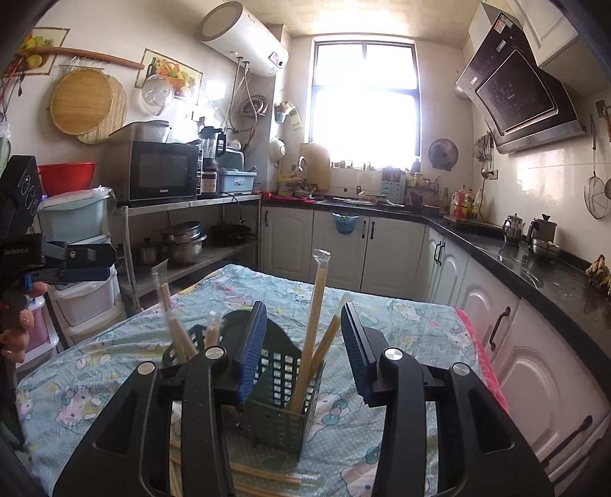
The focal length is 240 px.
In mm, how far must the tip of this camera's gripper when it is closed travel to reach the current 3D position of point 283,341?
131

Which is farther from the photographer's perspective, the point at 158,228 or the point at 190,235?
the point at 158,228

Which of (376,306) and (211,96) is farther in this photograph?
(211,96)

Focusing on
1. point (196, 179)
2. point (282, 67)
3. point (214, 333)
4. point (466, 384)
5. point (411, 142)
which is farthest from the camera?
point (411, 142)

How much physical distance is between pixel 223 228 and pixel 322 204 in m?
0.769

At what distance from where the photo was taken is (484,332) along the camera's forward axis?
49.7 centimetres

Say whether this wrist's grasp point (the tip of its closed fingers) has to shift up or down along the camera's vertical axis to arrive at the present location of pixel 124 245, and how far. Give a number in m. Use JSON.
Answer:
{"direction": "up", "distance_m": 0.061}

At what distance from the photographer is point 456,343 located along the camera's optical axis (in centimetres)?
40.6

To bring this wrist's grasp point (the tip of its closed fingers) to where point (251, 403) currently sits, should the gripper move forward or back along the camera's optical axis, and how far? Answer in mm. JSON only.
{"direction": "forward", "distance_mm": 57}

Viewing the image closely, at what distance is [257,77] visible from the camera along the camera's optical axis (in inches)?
68.79

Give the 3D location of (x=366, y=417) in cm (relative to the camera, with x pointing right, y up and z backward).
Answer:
(8.9, -23.6, -26.3)

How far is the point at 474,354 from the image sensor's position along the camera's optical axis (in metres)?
0.353

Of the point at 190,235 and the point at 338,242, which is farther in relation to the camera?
the point at 338,242

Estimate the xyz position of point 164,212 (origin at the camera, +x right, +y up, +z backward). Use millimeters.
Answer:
(-899, 251, -1310)

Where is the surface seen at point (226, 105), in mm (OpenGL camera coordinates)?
(-659, 1248, -1649)

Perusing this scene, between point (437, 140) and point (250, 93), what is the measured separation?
178.9 centimetres

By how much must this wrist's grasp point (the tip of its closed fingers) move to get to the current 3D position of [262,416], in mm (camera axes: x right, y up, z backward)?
(-42, -127, -60)

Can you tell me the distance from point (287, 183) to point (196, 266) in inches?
50.28

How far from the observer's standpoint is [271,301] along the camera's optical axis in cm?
58.9

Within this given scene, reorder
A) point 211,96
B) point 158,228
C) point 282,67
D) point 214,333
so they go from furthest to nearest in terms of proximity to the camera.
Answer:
point 282,67, point 211,96, point 158,228, point 214,333

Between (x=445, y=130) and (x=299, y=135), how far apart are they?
1.437m

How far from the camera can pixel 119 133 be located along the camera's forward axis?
72.3 cm

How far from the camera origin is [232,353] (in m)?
0.079

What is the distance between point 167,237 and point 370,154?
6.155 ft

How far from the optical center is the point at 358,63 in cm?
187.6

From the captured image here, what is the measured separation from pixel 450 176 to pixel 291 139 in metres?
1.564

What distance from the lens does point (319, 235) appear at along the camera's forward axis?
1731 millimetres
